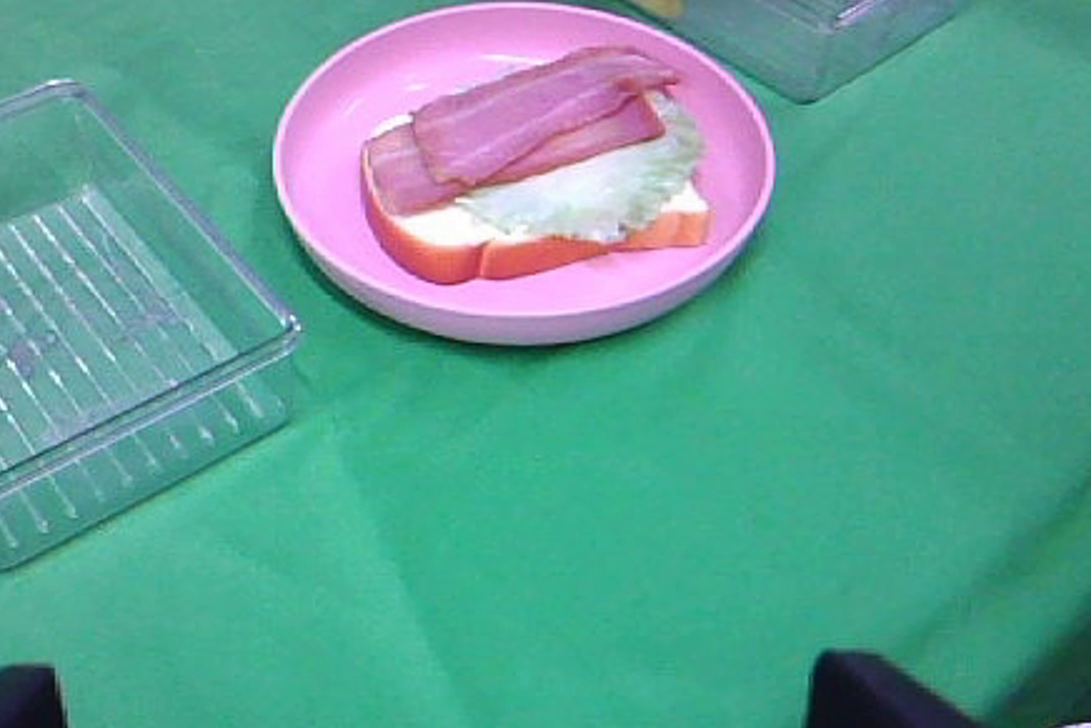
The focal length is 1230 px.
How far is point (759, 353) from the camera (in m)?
0.485
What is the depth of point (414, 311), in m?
0.477
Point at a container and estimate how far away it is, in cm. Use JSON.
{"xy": [61, 338], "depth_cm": 49.6}
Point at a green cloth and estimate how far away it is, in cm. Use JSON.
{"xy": [431, 686], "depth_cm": 39.5}
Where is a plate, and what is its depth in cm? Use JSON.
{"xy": [439, 51], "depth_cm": 58.5}
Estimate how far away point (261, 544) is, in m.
0.431
